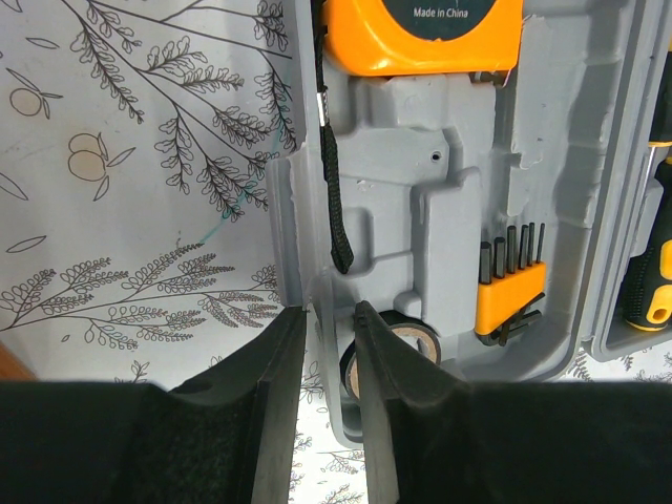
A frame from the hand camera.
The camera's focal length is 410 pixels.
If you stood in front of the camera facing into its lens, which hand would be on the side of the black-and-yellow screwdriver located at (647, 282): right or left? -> Left
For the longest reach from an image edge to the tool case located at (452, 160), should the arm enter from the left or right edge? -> Left
